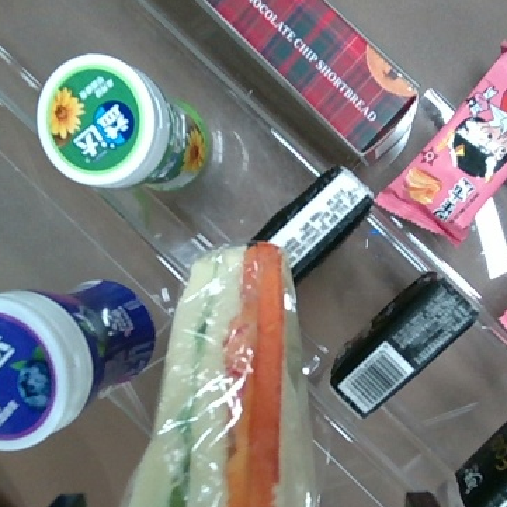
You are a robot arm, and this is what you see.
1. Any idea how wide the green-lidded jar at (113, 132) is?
2.0 inches
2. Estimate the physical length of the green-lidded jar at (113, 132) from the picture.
3.4 inches
